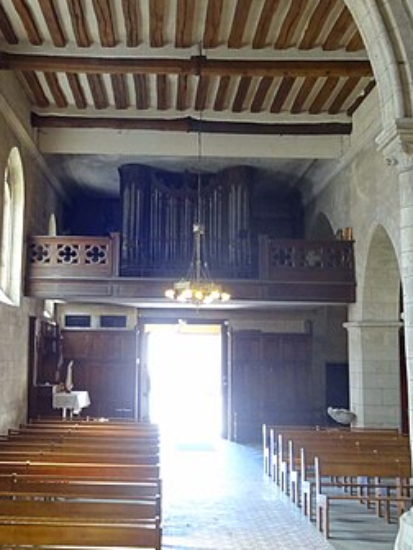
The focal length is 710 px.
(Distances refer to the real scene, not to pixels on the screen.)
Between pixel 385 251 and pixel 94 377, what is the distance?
7.09 meters

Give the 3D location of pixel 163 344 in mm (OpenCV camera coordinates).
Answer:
(-1194, 1890, 19260)

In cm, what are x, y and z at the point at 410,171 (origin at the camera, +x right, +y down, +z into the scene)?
(162, -84, 576)

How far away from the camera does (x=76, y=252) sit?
40.4ft

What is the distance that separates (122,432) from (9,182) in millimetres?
4657

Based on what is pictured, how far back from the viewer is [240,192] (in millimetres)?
15183

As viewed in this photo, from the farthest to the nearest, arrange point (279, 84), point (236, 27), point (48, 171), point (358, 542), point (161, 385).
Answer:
point (161, 385)
point (48, 171)
point (279, 84)
point (236, 27)
point (358, 542)

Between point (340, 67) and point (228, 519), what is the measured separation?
6.38 meters

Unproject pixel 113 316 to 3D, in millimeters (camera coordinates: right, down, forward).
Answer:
(-2122, 952, 16056)

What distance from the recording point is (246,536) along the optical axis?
7.31m

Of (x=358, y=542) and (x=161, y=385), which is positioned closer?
(x=358, y=542)

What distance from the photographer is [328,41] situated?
9988 mm

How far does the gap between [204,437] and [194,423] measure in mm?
3133

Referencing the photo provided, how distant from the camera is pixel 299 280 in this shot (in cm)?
1249

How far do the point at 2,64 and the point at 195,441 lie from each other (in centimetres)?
911

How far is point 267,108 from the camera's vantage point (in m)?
12.7

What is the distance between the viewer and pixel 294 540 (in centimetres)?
714

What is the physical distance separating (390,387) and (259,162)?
5.55 m

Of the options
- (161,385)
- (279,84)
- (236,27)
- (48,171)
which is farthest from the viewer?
(161,385)

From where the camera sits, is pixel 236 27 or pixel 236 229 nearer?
pixel 236 27

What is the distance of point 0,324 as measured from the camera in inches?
407

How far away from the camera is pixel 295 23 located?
9.45 m

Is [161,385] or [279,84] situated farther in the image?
[161,385]
